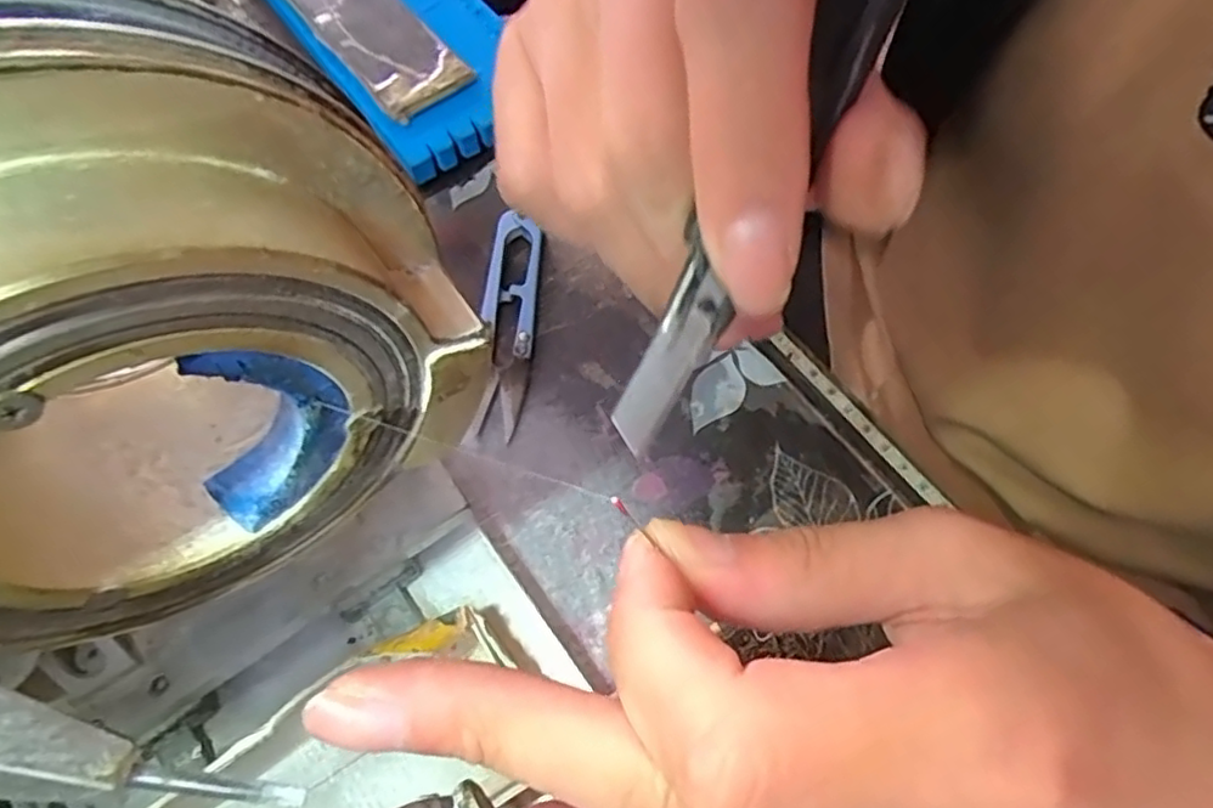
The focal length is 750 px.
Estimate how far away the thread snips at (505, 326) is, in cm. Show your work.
Opposite edges: (522, 216), (504, 439)
True size ≈ 9.1 cm
Apparent size = √((522 − 504)² + (439 − 216)²) = 224 px
Depth = focal length × true size ÷ apparent size = 750 × 9.1 ÷ 224 = 30.5 cm
